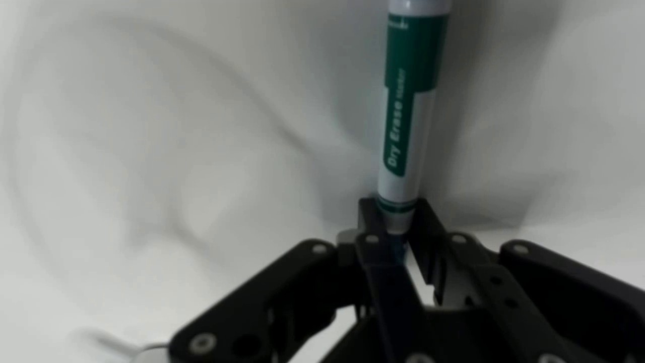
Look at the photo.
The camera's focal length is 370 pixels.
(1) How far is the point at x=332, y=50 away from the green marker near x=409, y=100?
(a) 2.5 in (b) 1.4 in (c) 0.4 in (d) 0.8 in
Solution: (b) 1.4 in
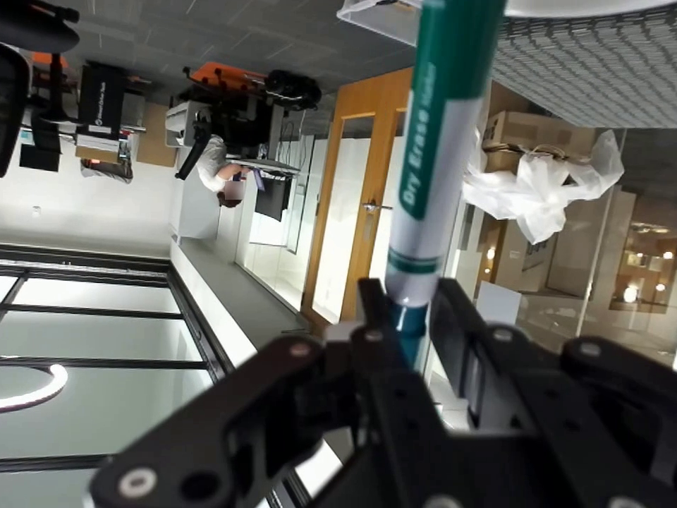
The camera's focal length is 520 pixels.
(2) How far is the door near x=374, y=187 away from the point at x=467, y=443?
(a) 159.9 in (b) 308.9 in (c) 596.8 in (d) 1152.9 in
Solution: (a) 159.9 in
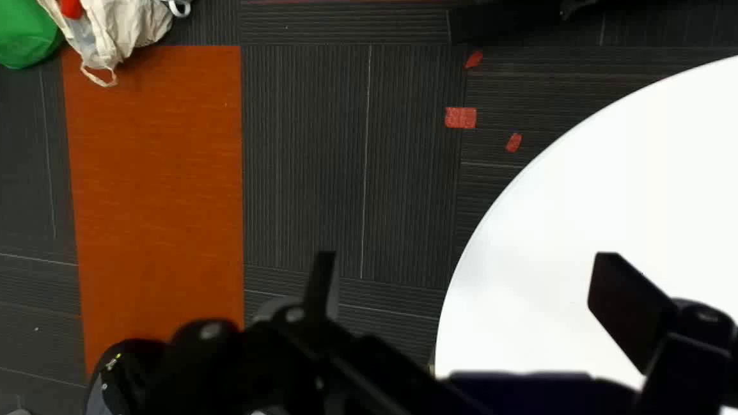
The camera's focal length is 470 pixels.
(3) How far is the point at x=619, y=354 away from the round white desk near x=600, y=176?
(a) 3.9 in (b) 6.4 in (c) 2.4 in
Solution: (b) 6.4 in
